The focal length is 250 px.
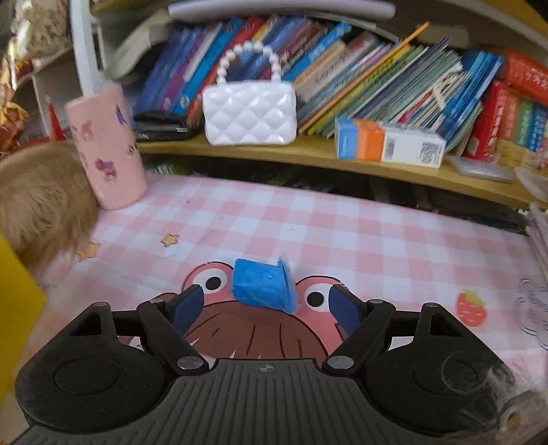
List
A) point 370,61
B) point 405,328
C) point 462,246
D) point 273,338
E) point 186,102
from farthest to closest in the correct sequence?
point 186,102 > point 370,61 > point 462,246 > point 273,338 > point 405,328

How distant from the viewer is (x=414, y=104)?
0.892ft

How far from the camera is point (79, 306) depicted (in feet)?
0.619

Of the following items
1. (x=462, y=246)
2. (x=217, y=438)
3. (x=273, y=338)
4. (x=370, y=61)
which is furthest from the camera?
(x=370, y=61)

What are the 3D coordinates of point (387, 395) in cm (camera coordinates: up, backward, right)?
(-3.6, -4.2, 2.7)

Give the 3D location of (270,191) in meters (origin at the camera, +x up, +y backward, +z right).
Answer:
(0.044, -0.316, 0.007)

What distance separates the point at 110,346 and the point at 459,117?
414 mm

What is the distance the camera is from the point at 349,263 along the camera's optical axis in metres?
0.219

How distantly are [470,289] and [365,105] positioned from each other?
259 mm

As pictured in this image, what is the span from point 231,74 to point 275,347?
13.29 inches

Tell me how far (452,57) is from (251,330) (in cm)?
39.8

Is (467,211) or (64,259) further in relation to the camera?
(467,211)

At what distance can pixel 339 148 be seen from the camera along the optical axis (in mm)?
289

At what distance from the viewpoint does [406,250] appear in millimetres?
224

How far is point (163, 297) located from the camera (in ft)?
0.658

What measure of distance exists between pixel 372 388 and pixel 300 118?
0.346m

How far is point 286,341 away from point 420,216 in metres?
0.215

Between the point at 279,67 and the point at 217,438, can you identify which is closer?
the point at 217,438

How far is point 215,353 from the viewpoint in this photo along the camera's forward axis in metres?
0.161

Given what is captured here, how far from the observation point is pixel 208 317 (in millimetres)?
185

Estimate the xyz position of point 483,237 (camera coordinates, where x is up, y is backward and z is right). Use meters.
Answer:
(-0.012, -0.225, 0.264)

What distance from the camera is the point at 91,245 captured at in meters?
0.256
